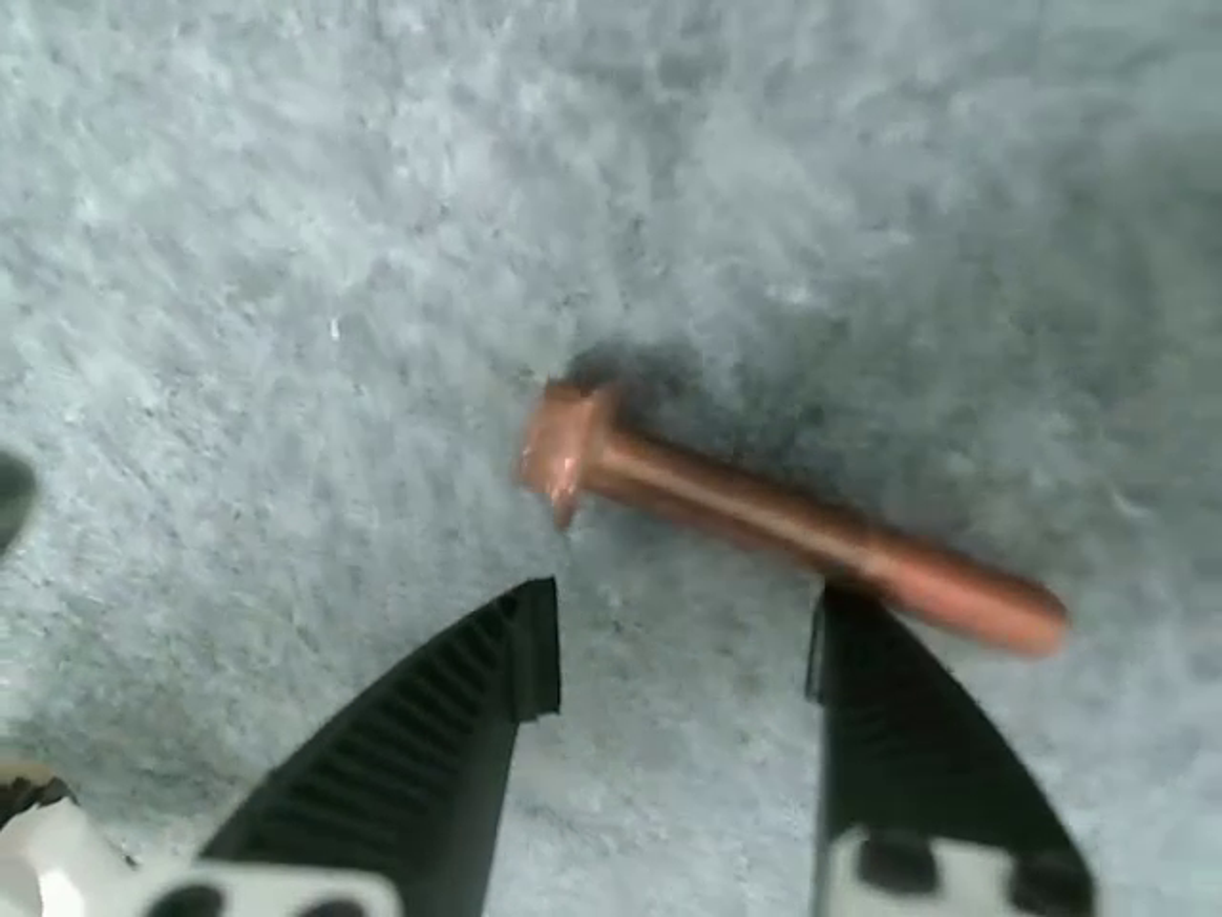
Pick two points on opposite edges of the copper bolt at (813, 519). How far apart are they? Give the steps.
True size ≈ 7.1 cm
Opposite edges: (524, 439), (1032, 580)
Apparent size = √((1032 - 524)² + (580 - 439)²) = 527 px
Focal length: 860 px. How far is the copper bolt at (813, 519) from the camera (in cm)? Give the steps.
Distance = focal length × true size / apparent size = 860 × 7.1 / 527 = 11.6 cm
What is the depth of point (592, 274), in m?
0.107
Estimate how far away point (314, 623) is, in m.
0.156
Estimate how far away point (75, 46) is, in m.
0.106
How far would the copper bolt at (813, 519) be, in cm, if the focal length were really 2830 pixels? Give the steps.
Distance = focal length × true size / apparent size = 2830 × 7.1 / 527 = 38.1 cm
